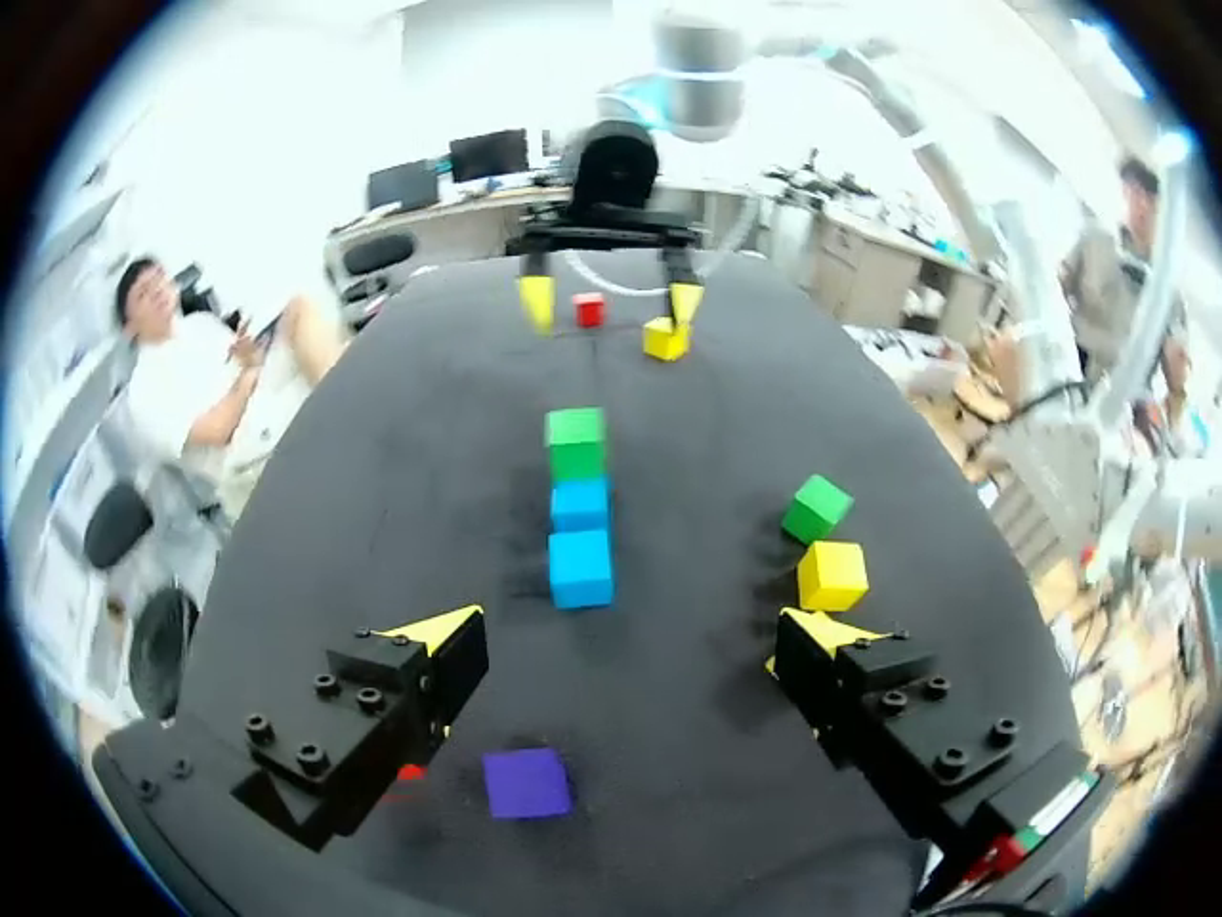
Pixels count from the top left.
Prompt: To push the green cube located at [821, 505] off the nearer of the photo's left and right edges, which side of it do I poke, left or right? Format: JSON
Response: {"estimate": "left"}

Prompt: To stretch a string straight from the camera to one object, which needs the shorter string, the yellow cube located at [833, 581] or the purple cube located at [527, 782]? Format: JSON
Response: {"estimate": "the purple cube"}

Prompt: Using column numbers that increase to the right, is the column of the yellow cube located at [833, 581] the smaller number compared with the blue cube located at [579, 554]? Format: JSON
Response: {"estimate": "no"}

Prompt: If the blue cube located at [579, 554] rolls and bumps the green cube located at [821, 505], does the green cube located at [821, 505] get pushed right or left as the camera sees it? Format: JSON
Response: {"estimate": "right"}

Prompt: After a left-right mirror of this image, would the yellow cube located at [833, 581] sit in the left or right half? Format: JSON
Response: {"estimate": "left"}

